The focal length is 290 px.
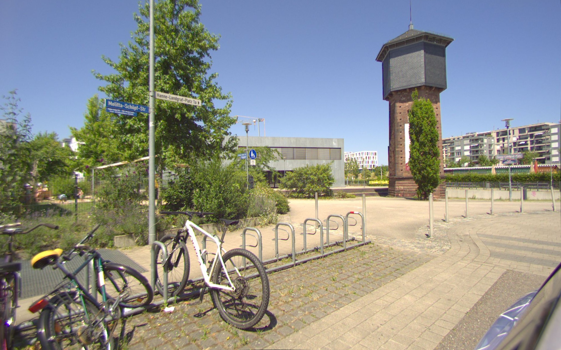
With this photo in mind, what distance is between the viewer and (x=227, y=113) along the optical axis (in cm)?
1178

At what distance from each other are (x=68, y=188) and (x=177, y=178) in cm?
1587

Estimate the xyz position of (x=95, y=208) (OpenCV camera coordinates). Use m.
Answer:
(-4.18, 0.81, 6.68)

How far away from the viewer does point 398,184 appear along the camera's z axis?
3289 centimetres

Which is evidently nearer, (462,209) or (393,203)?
(462,209)

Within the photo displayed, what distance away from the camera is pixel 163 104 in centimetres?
899

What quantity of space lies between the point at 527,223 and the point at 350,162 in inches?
2013

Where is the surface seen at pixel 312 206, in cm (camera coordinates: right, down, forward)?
(183, 174, 1493)

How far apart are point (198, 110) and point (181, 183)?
357cm

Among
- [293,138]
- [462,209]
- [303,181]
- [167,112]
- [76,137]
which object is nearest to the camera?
[167,112]

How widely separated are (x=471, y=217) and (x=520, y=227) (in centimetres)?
201

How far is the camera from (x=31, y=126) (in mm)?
6768

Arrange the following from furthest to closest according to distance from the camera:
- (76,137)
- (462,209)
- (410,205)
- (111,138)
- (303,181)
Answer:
(76,137), (303,181), (410,205), (462,209), (111,138)

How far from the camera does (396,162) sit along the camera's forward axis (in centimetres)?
3588

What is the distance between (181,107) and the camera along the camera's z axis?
9721 millimetres

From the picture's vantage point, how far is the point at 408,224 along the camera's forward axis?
8621 millimetres

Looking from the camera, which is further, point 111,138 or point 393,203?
point 393,203

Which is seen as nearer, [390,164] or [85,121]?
[85,121]

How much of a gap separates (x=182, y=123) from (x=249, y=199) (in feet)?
13.4

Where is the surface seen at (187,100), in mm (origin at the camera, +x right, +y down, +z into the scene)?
(-2182, -1673, 7079)

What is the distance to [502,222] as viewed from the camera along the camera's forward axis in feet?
29.0

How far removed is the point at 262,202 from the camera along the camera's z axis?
31.9 feet

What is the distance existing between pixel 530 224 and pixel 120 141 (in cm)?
1325
